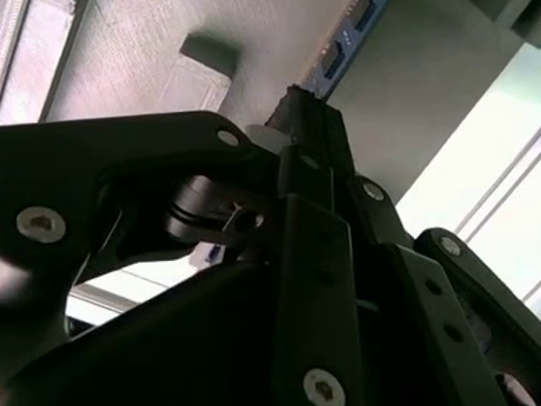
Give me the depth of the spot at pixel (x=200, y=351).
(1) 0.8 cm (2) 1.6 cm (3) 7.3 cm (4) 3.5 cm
3

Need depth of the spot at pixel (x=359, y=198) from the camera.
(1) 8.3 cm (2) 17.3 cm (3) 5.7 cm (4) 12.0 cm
4

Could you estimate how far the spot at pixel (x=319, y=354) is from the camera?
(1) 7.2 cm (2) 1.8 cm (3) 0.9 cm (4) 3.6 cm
1

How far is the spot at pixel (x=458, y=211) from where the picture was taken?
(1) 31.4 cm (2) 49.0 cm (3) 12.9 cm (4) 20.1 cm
4

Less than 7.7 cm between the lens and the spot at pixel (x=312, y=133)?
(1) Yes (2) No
2

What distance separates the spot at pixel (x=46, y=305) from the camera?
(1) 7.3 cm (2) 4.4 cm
1

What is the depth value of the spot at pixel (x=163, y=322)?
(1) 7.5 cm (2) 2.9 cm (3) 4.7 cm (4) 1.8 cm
1

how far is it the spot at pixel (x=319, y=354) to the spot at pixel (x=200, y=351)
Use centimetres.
1.5 cm

